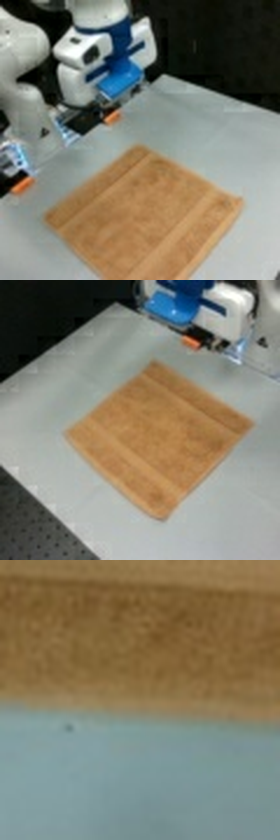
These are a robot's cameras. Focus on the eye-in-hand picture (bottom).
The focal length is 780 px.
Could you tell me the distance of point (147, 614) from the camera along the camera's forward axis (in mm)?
316

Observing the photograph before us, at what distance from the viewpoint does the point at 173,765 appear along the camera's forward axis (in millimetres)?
354

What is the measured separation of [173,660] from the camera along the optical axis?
12.78 inches

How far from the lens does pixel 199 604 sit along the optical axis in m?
0.315

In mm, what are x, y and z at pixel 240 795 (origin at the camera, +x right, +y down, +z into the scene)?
(46, 44, 362)

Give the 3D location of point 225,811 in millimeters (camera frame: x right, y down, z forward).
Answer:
(39, 52, 365)

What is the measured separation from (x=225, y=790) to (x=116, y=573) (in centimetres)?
11.6

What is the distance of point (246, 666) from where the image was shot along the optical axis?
32.7 cm

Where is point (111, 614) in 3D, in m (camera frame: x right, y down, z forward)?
(-0.012, -0.035, 0.316)

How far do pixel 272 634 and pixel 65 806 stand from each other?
0.123 m

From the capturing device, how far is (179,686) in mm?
330

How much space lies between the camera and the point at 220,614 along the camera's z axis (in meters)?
0.317

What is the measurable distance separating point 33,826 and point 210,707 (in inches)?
4.02

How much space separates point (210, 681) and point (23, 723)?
84 millimetres

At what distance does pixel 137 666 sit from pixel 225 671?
0.037 meters

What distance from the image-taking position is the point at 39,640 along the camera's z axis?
319 millimetres

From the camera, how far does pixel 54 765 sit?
353mm
